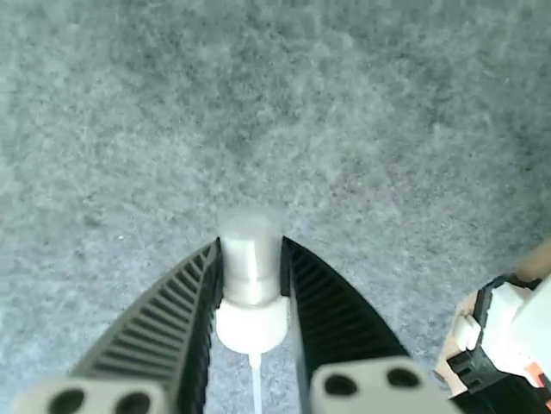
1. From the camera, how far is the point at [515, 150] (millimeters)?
186 mm
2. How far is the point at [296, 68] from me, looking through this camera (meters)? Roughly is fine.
0.15 m
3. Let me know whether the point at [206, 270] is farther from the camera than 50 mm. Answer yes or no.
yes
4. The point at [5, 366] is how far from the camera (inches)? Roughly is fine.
8 in
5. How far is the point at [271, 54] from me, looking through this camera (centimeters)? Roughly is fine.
15 cm
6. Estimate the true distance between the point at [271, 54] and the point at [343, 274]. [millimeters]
114 mm
